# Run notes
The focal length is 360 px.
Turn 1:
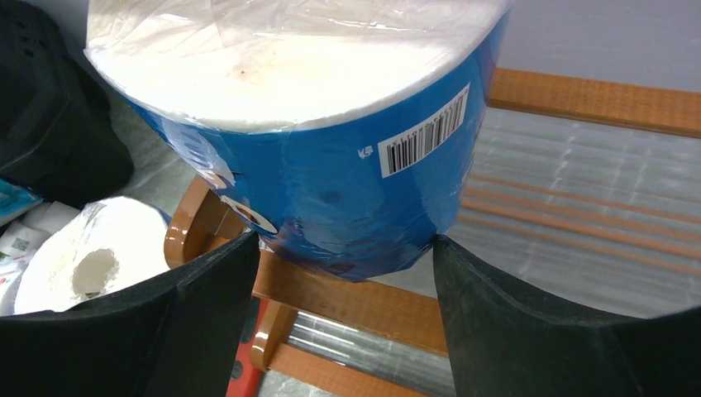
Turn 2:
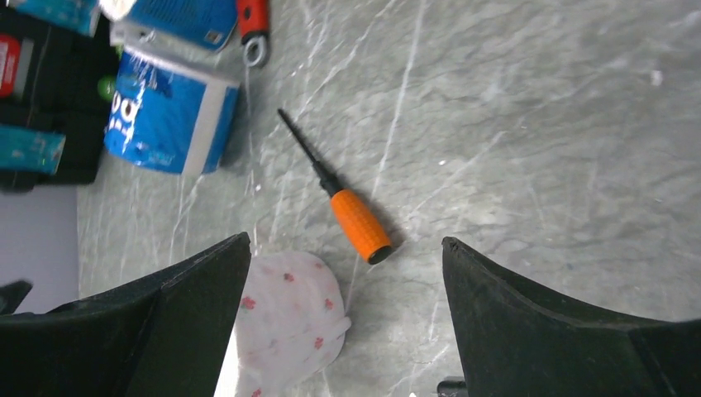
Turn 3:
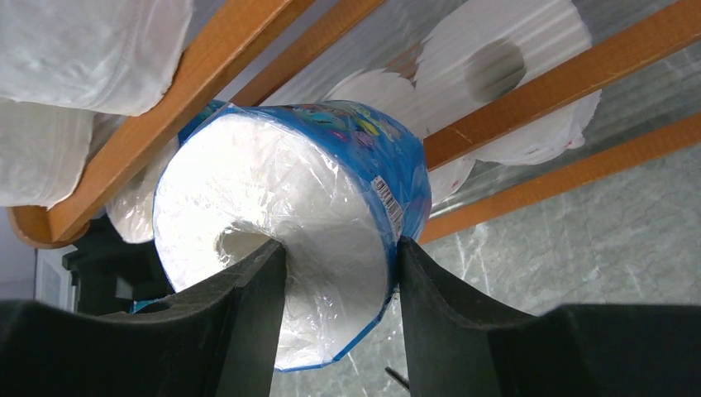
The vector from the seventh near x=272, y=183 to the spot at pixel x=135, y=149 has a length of nine centimetres.
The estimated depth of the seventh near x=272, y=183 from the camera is thirteen centimetres.
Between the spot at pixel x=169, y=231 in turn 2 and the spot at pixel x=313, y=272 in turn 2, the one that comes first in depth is the spot at pixel x=313, y=272 in turn 2.
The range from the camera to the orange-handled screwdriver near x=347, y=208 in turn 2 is twenty-eight centimetres.
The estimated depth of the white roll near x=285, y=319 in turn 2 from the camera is twenty-six centimetres.
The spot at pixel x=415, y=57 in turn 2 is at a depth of twenty-eight centimetres.
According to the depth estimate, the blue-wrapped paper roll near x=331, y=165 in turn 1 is eight centimetres from the camera.
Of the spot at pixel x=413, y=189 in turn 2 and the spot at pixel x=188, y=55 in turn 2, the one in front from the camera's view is the spot at pixel x=413, y=189 in turn 2.
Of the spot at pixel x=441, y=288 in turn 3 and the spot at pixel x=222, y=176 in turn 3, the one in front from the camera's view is the spot at pixel x=441, y=288 in turn 3.
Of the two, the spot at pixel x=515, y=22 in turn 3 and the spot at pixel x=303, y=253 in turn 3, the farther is the spot at pixel x=515, y=22 in turn 3.
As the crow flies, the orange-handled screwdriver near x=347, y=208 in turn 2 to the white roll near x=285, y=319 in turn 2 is nine centimetres.
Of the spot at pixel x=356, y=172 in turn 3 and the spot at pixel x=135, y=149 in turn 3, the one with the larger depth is the spot at pixel x=135, y=149 in turn 3.
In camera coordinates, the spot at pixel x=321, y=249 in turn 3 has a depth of thirteen centimetres.
